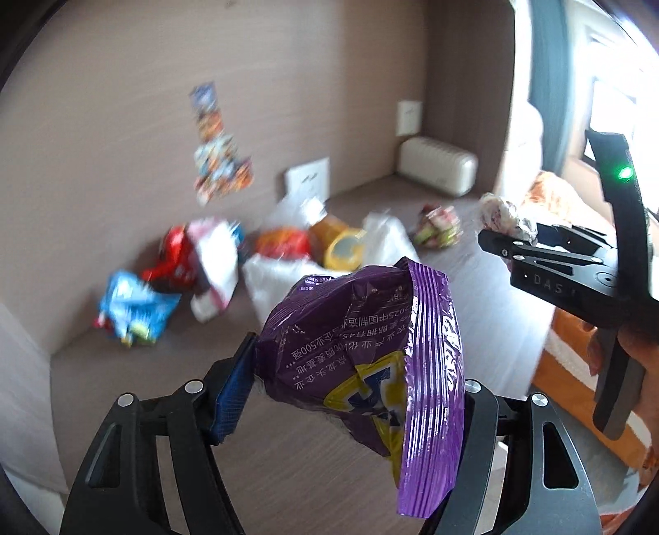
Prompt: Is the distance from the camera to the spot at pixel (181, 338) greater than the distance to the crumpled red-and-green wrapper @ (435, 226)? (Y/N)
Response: N.

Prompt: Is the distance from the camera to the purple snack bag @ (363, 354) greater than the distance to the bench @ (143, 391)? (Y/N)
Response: N.

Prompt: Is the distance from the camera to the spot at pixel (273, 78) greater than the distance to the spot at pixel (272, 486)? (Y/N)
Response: Y.

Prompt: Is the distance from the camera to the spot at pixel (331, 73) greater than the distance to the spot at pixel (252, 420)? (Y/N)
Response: Y.

